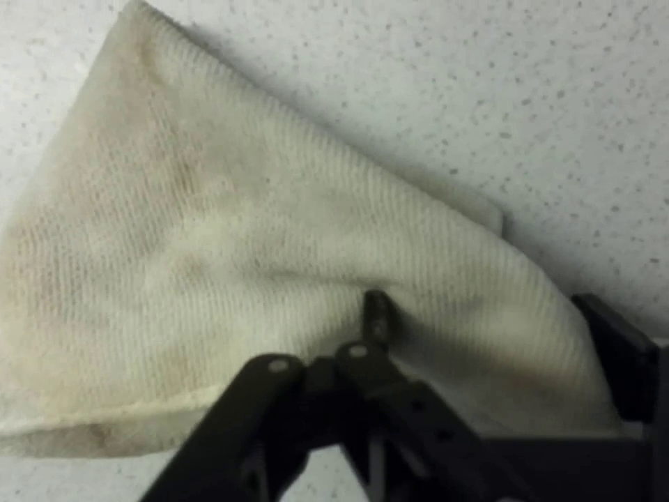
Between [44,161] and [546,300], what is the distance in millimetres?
166

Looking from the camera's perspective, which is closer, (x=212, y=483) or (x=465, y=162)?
(x=212, y=483)

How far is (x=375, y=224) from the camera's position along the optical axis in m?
0.151

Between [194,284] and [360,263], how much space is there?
0.057m

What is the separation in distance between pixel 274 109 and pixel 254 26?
1.28 inches

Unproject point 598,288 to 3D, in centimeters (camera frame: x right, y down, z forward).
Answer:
(8.4, 1.2, 15.6)

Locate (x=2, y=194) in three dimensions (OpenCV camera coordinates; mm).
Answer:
(-123, -21, 203)

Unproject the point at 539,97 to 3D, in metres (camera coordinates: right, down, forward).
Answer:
(0.062, -0.047, 0.151)

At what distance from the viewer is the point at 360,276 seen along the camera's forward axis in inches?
6.11

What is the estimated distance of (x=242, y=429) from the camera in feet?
0.319

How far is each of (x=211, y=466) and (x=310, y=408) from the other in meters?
0.031

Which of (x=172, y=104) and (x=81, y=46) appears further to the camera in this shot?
(x=81, y=46)

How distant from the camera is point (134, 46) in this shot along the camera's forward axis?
0.164 m

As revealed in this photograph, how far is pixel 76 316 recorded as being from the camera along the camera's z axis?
18.2cm

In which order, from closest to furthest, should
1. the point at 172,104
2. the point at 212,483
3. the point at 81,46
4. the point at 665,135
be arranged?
the point at 212,483, the point at 665,135, the point at 172,104, the point at 81,46

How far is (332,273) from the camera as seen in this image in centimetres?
15.9

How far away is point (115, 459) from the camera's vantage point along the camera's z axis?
0.686 ft

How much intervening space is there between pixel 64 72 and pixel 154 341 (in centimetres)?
10.0

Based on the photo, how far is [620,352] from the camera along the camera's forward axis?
0.413 ft

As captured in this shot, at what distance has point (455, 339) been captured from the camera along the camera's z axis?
0.490 ft

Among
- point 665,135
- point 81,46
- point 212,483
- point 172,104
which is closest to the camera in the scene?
point 212,483

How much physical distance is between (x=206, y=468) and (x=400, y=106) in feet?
0.389
